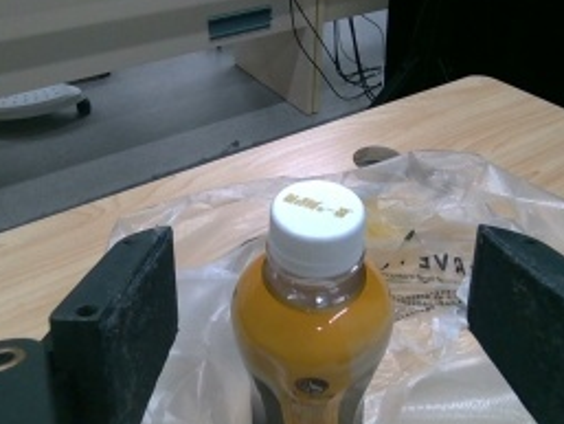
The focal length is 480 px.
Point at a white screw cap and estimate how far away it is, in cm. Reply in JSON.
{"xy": [317, 231], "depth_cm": 14.0}
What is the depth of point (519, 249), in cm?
8.9
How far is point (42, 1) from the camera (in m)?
1.135
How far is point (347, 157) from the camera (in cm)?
47.4
